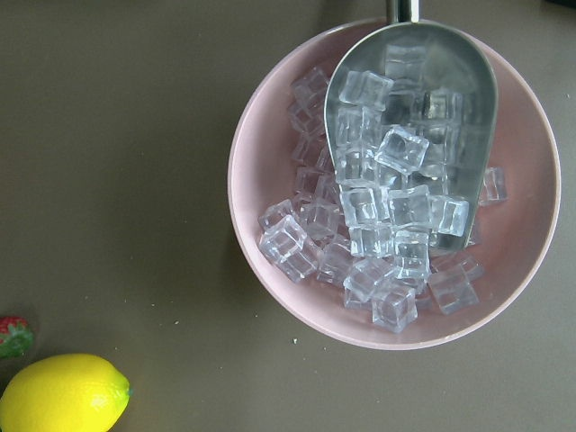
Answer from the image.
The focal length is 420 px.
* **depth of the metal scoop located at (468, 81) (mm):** 247
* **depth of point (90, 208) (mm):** 350
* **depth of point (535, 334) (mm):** 346
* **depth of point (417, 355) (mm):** 346
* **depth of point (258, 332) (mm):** 347
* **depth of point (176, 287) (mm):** 348
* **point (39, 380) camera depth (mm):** 291
